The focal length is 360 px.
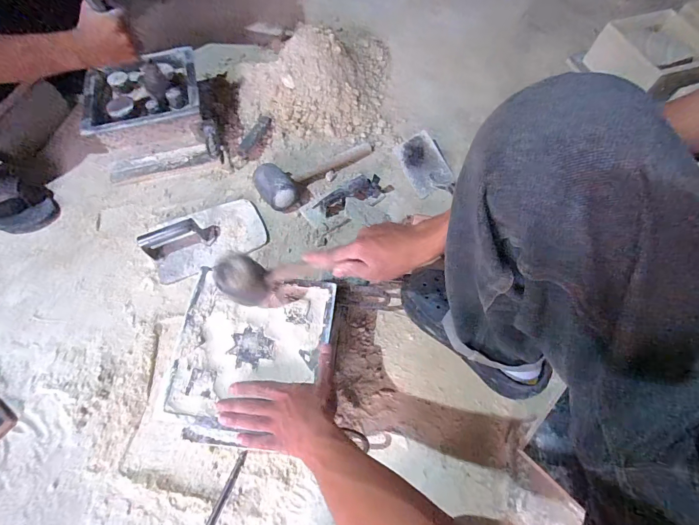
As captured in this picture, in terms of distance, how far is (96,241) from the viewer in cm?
77.0

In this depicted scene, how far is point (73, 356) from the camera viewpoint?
66.6 cm

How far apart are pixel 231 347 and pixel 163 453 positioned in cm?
23.9

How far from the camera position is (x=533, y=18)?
45.39 inches

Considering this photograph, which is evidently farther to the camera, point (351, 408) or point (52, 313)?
point (52, 313)

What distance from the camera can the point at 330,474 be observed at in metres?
0.30

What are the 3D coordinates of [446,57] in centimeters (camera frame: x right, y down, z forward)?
(27.4, -57.8, 101.5)

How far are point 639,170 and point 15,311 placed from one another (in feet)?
3.19

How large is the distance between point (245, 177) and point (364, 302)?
16.71 inches

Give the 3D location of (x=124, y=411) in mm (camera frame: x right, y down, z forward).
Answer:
(-389, 258, 623)

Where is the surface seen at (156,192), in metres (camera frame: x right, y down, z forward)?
(-0.439, -0.159, 0.817)

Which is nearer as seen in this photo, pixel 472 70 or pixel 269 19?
pixel 472 70

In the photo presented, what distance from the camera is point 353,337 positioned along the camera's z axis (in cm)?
65.5

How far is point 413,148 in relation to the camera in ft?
2.73

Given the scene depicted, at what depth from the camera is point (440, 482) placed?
1.812 ft

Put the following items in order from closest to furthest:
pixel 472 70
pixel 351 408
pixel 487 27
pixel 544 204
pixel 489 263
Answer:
pixel 544 204, pixel 489 263, pixel 351 408, pixel 472 70, pixel 487 27

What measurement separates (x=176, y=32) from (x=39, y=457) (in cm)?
120.2

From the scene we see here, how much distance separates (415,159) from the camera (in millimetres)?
831

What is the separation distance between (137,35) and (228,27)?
0.28m

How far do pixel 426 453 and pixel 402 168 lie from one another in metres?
0.58

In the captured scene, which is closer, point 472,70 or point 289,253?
point 289,253

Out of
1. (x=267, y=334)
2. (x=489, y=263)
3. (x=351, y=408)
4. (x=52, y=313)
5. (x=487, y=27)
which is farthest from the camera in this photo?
(x=487, y=27)

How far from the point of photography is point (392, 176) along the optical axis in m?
0.86
